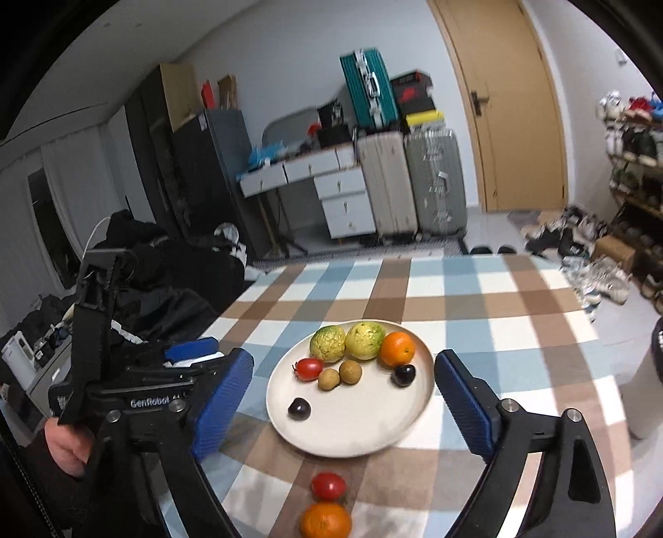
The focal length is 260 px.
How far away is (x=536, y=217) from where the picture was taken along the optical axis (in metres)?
1.59

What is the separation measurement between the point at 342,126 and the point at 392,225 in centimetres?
77.7

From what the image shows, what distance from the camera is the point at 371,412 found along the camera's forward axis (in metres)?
0.25

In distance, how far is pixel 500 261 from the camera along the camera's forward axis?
1.407 feet

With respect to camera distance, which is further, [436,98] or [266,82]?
[266,82]

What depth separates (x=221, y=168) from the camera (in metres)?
1.72

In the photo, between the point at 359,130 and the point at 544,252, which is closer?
the point at 544,252

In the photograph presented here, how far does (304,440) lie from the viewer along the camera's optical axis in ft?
0.72

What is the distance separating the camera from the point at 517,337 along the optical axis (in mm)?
271

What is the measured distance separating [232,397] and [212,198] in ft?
7.37

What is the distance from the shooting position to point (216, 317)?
2.150 feet

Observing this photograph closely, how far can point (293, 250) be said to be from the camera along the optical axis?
2165 millimetres

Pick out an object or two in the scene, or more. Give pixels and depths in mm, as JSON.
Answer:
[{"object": "red tomato", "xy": [308, 368], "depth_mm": 295}, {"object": "dark plum", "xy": [403, 375], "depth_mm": 258}, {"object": "orange", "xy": [397, 349], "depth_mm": 274}, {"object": "paler yellow fruit", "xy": [365, 340], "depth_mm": 291}, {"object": "green-yellow fruit", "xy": [327, 342], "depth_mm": 304}, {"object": "cream plate", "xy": [352, 431], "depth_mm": 231}]

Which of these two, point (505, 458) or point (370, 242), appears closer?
point (505, 458)

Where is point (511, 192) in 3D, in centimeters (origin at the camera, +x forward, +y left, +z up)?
(171.0, -141.6, 80.4)

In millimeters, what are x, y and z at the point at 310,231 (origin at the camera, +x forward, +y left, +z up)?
(2351, 312, 527)

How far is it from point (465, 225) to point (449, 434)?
5.265ft

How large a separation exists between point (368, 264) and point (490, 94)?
1.98m
